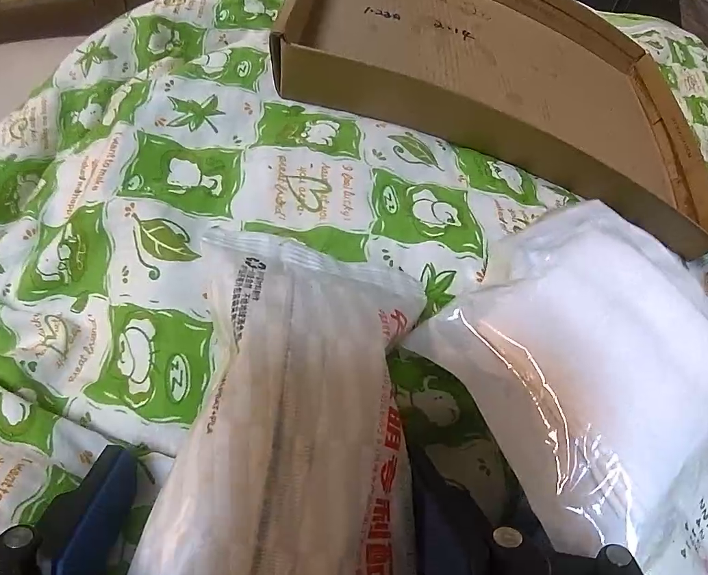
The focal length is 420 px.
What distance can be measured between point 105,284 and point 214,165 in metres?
0.062

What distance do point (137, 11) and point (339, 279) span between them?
205mm

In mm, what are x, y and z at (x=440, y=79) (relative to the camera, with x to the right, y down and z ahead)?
(53, -116, 214)

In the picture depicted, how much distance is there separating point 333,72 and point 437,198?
69 mm

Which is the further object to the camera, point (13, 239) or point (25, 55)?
point (25, 55)

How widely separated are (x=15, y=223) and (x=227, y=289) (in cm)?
11.6

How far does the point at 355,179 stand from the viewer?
16.4 cm

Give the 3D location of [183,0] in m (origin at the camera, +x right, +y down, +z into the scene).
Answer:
(-0.089, -0.177, 0.196)

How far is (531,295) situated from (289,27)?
147 mm

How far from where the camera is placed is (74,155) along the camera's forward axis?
0.154 metres

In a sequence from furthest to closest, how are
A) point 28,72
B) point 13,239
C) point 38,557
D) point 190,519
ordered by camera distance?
1. point 28,72
2. point 13,239
3. point 190,519
4. point 38,557

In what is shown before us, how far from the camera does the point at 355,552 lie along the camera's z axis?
0.251 feet

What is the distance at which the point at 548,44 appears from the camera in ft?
0.893

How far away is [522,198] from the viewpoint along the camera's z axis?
18.6 centimetres

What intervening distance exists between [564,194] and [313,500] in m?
0.196

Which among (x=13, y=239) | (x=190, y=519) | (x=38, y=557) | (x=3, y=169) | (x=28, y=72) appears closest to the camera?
(x=38, y=557)

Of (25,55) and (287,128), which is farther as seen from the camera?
(25,55)

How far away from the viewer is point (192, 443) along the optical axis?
84 mm

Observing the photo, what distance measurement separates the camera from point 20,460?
2.92 inches

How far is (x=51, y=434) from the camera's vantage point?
0.282ft

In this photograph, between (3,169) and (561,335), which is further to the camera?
(3,169)

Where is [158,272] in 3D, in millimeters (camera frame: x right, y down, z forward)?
(-64, -6, 129)

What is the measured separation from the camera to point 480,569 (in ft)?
0.215
